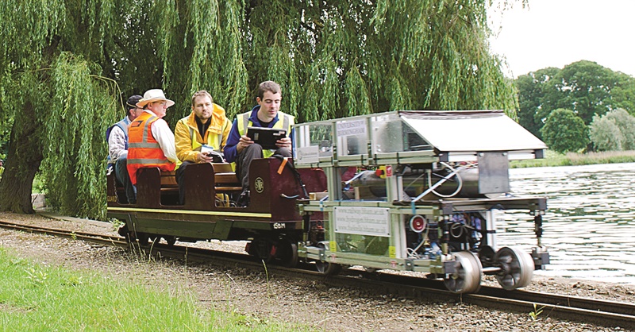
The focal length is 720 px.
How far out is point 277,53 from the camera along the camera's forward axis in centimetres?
1355

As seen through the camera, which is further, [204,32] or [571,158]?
[571,158]

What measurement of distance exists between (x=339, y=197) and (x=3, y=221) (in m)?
10.2

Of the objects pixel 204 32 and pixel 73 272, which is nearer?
pixel 73 272

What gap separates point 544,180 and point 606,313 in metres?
29.6

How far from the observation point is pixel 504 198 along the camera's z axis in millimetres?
6281

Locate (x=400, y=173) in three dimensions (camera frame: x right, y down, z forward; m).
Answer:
(0.73, 0.07, 6.26)

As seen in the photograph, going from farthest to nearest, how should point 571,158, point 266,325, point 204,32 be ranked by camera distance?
point 571,158, point 204,32, point 266,325

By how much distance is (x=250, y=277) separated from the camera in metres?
8.08

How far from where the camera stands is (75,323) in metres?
5.33

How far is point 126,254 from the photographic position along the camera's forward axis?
1034 centimetres

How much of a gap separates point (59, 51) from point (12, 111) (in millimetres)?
1567

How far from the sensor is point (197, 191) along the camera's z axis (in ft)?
28.7

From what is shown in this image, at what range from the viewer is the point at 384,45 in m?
13.8

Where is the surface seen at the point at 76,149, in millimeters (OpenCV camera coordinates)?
(-4753, -321, 14117)

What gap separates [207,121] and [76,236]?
169 inches

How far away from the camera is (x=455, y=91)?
43.4 ft

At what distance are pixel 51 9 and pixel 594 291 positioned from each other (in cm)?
1113

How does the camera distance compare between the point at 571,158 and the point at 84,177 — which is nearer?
the point at 84,177

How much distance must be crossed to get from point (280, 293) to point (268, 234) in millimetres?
1348

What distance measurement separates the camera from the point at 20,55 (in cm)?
1427

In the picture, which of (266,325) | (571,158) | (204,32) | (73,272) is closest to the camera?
(266,325)

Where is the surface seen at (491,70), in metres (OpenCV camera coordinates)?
(3.29, -1.81, 13.53)
